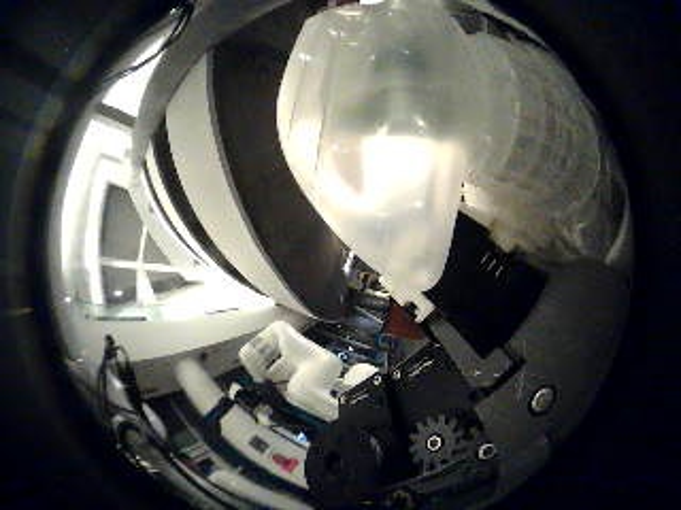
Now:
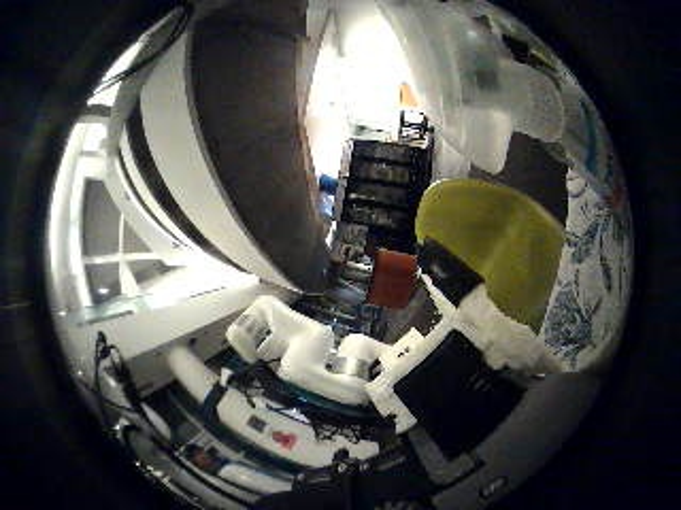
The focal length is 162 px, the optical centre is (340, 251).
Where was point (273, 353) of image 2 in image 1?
[282, 375]
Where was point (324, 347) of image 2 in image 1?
[331, 373]
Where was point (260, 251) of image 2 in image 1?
[278, 276]
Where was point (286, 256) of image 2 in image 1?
[303, 281]
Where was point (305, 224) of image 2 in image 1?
[323, 249]
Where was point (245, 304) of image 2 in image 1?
[261, 327]
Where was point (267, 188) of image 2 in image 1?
[287, 215]
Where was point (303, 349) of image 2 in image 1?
[311, 373]
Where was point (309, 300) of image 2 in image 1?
[325, 328]
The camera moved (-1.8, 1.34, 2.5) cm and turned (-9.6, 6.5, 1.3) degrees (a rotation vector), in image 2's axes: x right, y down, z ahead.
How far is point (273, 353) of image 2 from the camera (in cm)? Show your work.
Same point in image 1: (282, 375)
Lens distortion: too large to triangulate
Depth by eye ≈ 36.7 cm
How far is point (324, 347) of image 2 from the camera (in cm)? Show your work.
Same point in image 1: (331, 373)
Lens distortion: too large to triangulate
Depth by eye ≈ 32.4 cm
